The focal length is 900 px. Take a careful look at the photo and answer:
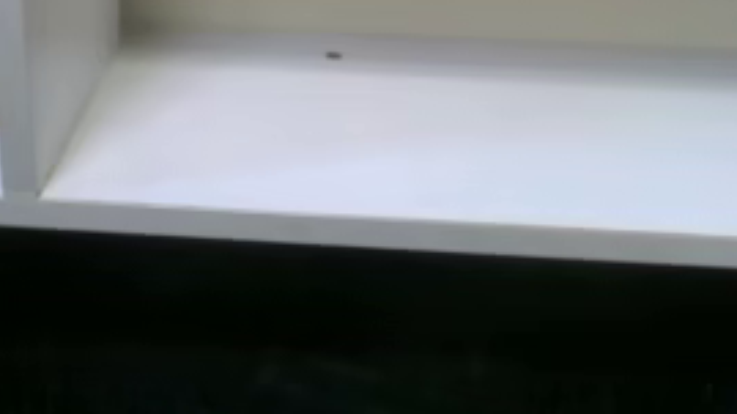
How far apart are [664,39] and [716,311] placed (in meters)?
0.14

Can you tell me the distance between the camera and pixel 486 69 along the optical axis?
0.43 metres

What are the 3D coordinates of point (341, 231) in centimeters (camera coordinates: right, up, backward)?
(-1.0, -0.8, -31.2)

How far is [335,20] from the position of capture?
1.489ft

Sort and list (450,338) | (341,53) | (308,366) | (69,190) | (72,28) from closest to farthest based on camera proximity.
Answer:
(69,190)
(72,28)
(308,366)
(450,338)
(341,53)

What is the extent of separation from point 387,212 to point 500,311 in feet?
0.40

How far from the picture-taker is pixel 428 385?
1.218 ft

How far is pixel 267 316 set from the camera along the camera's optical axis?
39.8 centimetres

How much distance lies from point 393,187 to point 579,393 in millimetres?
120

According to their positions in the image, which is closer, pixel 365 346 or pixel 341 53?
pixel 365 346

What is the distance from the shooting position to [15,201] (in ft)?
0.98

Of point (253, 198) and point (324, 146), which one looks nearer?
point (253, 198)

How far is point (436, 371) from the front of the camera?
1.242ft

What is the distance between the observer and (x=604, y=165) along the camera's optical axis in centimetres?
35.9

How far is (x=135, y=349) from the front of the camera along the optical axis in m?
0.37

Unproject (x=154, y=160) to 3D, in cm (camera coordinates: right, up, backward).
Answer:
(-8.0, 1.7, -32.8)

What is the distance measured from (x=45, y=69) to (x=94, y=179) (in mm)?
43
